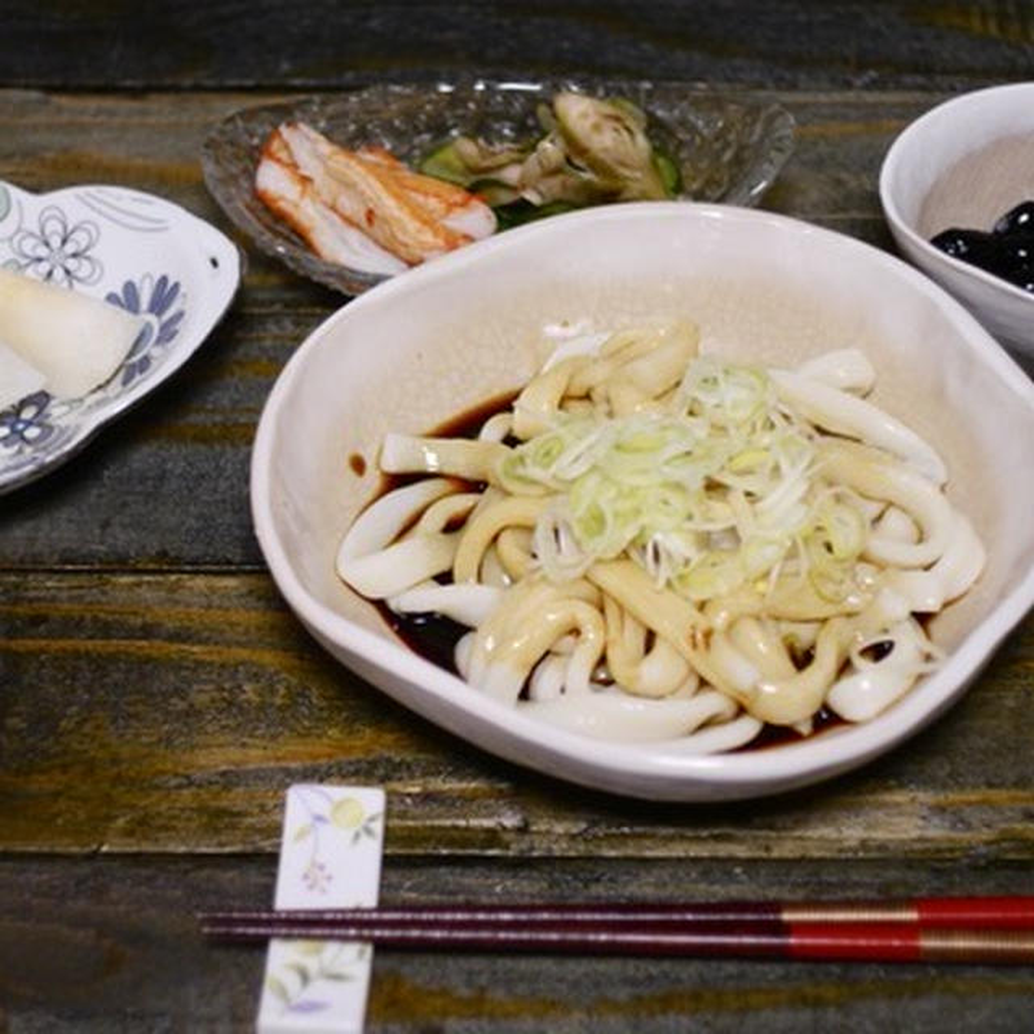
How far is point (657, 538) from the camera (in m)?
0.526
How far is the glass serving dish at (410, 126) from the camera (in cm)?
70.0
